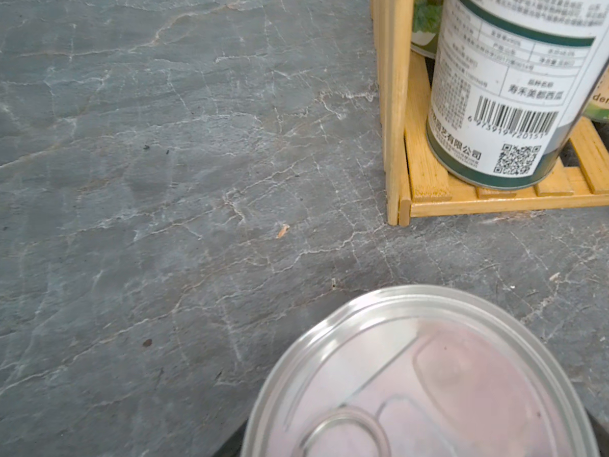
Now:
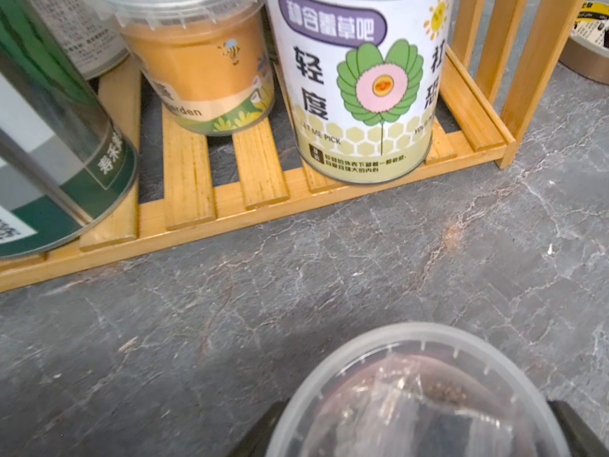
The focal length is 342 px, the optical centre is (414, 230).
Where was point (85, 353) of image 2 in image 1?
[527, 275]
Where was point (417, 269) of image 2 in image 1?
out of view
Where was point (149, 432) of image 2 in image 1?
[595, 349]
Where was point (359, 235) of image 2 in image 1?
out of view
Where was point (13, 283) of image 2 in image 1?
[487, 209]
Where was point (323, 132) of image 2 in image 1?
out of view
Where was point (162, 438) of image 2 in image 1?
[606, 357]
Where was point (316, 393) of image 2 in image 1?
moved
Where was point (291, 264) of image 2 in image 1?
out of view
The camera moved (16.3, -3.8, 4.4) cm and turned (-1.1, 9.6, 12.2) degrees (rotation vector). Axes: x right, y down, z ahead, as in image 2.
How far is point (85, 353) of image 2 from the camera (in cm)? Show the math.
Same point in image 1: (527, 275)
Lens distortion: small, but non-square pixels can throw off triangulation
Depth ≈ 13.8 cm
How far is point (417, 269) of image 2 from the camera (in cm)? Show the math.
Same point in image 1: out of view, so can't triangulate
Depth ≈ 17.5 cm
